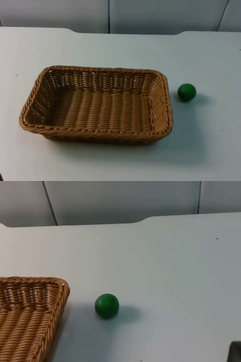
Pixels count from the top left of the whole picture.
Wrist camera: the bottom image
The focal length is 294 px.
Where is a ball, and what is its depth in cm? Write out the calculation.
Location: (106, 306)
Opposite edges: (94, 306), (119, 306)
Size in pixels = 119 - 94 = 25 px
True size: about 4.4 cm
Depth = focal length * true size / size in pixels = 294 * 4.4 / 25 = 51.7 cm
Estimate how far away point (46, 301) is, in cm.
54.8
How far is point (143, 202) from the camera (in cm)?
82.1
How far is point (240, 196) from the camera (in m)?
0.796
